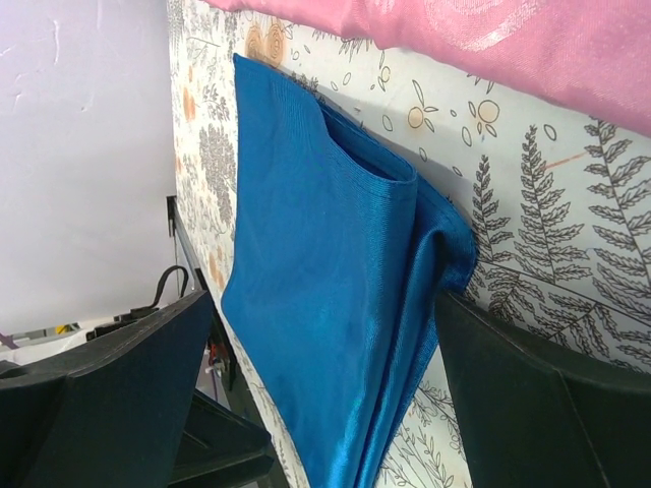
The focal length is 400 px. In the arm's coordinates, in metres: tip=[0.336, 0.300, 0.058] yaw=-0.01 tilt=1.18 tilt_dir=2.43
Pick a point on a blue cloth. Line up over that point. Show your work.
Blue cloth: at (301, 304)
Going straight down, the gripper lands at: (366, 291)
Gap right in the image ≈ -0.101 m
Gap up in the image ≈ -0.044 m
Image right, in the arm's axes = (cos(yaw), sin(yaw)) = (cos(-0.01), sin(-0.01)) = (1.000, -0.010)
Image up, in the arm's axes = (-sin(yaw), cos(yaw)) = (0.010, 1.000)
Move = gap right × image right + gap up × image up = -0.101 × (1.000, -0.010) + (-0.044) × (0.010, 1.000) = (-0.101, -0.043) m
Target = tip + move = (0.336, 0.300) + (-0.101, -0.043) = (0.235, 0.257) m
Length of the move = √((-0.101)² + (-0.043)²) = 0.110 m
Lined up to begin with (within 0.02 m)? 0.110 ≥ 0.02, so no
